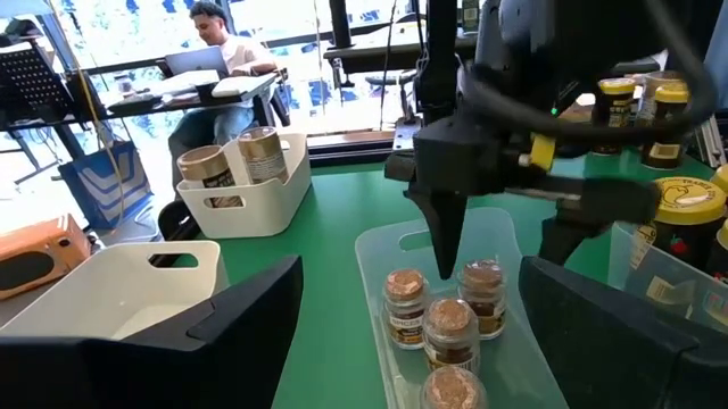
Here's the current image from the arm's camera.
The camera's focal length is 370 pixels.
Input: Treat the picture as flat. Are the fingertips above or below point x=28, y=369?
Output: above
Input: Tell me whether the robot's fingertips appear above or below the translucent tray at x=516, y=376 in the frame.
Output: above
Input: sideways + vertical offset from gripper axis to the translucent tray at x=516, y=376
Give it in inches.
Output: right 4.1 in; down 6.4 in
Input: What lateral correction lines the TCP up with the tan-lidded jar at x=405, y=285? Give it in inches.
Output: right 0.7 in
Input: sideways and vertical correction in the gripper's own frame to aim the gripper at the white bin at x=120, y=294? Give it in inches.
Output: left 10.5 in; down 6.2 in
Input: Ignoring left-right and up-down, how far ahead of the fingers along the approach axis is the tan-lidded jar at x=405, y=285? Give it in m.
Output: 0.154 m
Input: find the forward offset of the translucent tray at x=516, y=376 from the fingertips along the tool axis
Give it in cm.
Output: 12.4 cm
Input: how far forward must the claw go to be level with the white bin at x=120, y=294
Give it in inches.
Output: 8.9 in
